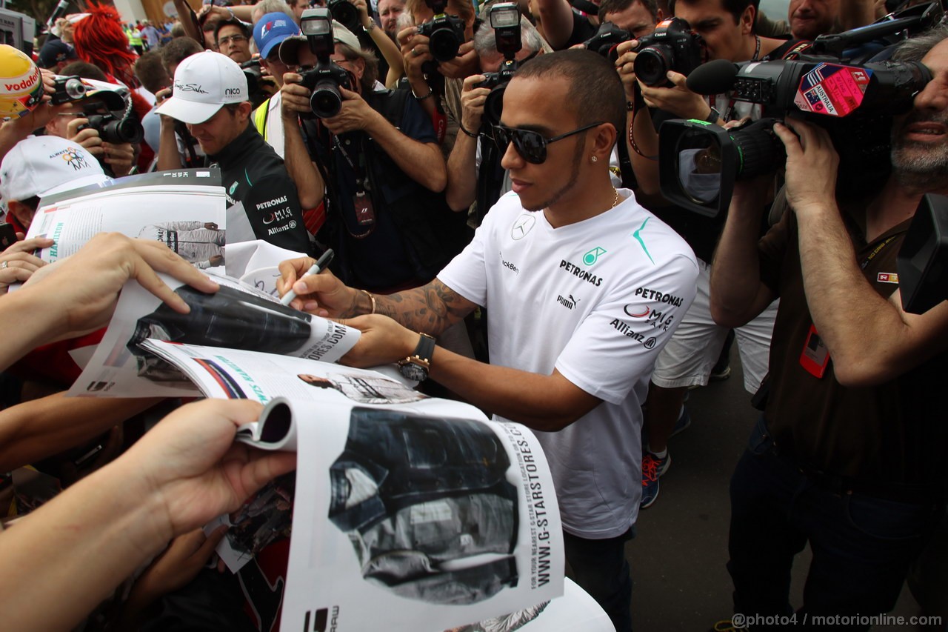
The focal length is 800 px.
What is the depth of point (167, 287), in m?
0.808
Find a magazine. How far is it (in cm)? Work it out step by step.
Pixel: (199, 325)
Edges: (85, 365), (358, 331)
Size in pixels = √((358 − 85)² + (365 − 331)²) = 275 px
Physical size ≈ 28.2 cm
Distance = focal length × physical size / size in pixels = 800 × 28.2 / 275 = 82.0 cm
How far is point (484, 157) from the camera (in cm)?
177.6
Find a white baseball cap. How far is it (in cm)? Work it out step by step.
Pixel: (205, 87)
Edges: (158, 113), (239, 66)
Size in pixels = √((239 − 158)² + (113 − 66)²) = 94 px
Physical size ≈ 19.2 cm
Distance = focal length × physical size / size in pixels = 800 × 19.2 / 94 = 163.4 cm
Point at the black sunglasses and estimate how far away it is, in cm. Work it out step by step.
Pixel: (530, 141)
Edges: (495, 142), (601, 124)
Size in pixels = √((601 − 495)² + (142 − 124)²) = 108 px
Physical size ≈ 15.3 cm
Distance = focal length × physical size / size in pixels = 800 × 15.3 / 108 = 113.3 cm
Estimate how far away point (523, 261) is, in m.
1.175
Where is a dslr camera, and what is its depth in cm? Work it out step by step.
Pixel: (324, 64)
Edges: (315, 7), (330, 117)
Size in pixels = √((330 − 315)² + (117 − 7)²) = 111 px
Physical size ≈ 22.3 cm
Distance = focal length × physical size / size in pixels = 800 × 22.3 / 111 = 160.7 cm
